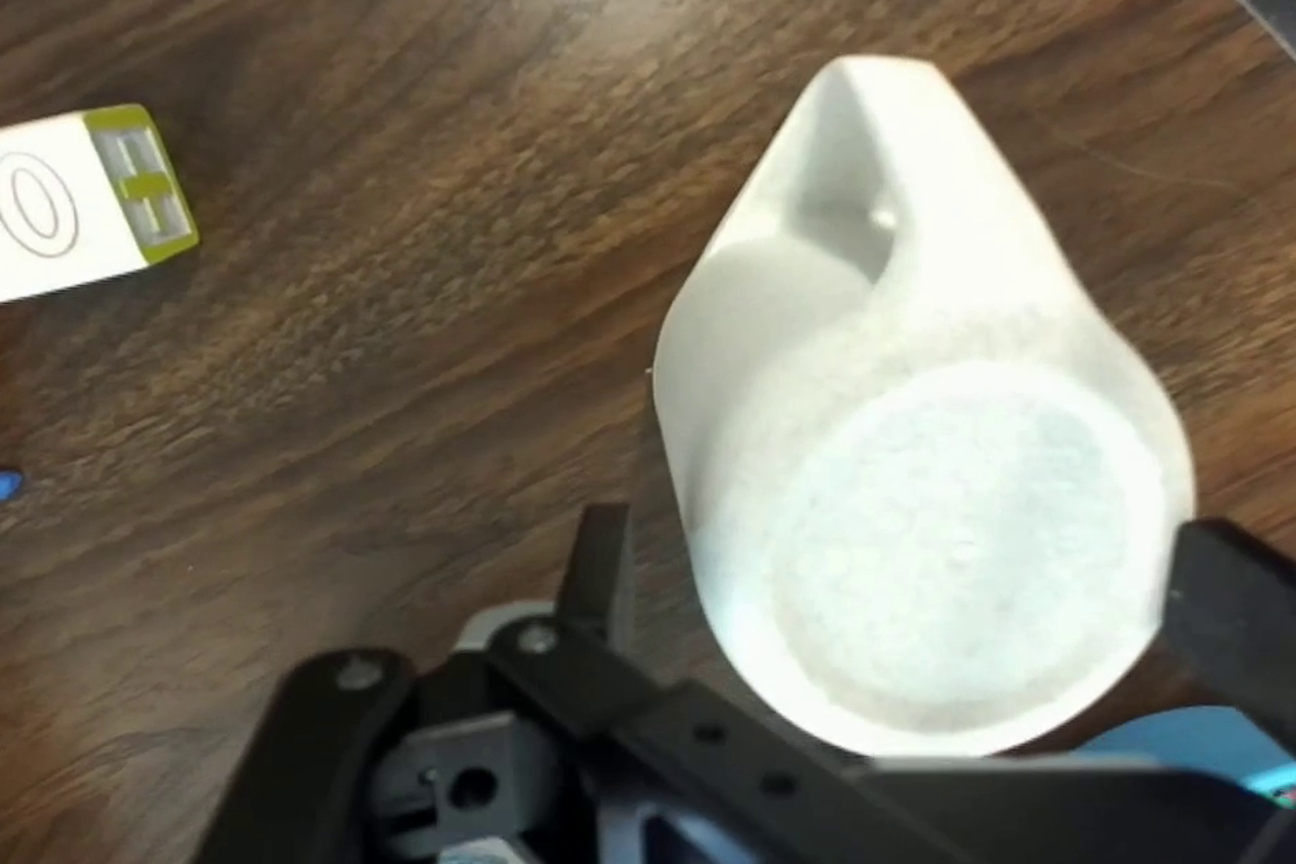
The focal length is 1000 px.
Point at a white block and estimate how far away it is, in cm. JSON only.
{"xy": [56, 193], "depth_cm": 19.0}
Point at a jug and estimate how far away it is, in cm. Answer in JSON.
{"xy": [925, 447], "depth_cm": 13.8}
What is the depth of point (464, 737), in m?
0.111
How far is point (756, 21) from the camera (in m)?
0.224
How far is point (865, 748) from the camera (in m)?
0.155
